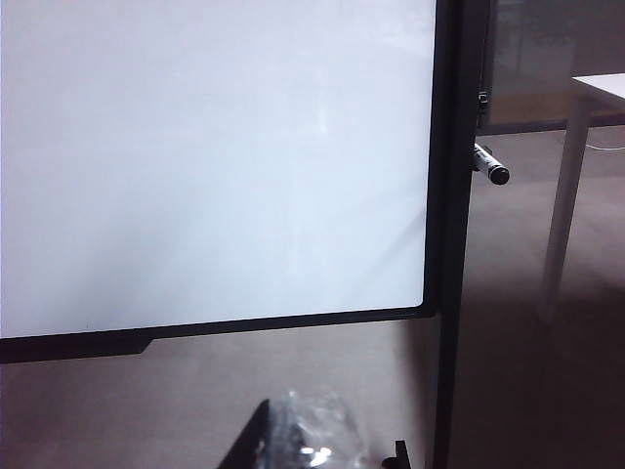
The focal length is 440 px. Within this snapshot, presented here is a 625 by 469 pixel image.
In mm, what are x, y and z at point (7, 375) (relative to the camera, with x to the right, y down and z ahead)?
(-1045, 479, 1493)

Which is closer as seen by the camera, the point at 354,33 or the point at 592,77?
the point at 354,33

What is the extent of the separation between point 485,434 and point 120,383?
1.088 metres

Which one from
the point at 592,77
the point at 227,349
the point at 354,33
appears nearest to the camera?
the point at 354,33

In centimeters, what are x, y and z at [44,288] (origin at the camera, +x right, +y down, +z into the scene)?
(-29.5, 6.0, 48.1)

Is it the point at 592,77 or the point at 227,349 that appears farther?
the point at 227,349

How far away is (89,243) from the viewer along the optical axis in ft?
1.501

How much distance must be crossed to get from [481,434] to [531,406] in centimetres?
17.0

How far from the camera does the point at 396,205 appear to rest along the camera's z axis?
0.451 meters

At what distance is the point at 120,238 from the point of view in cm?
45.6

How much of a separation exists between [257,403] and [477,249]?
1119 mm

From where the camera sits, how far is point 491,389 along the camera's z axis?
1248 mm

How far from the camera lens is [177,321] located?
1.668 ft

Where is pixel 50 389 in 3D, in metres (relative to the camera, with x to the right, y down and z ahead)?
(-0.854, 0.498, 1.420)

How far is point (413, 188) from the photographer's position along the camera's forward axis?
0.443 m

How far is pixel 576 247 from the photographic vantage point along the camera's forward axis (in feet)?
6.006

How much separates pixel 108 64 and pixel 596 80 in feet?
3.752

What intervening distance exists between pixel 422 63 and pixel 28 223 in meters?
0.408

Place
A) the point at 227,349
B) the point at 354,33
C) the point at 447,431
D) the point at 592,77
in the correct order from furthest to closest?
the point at 227,349, the point at 592,77, the point at 447,431, the point at 354,33

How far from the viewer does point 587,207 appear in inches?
83.71

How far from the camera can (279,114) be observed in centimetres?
40.3

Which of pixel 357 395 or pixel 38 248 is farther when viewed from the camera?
pixel 357 395

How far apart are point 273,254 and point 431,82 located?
0.747 ft
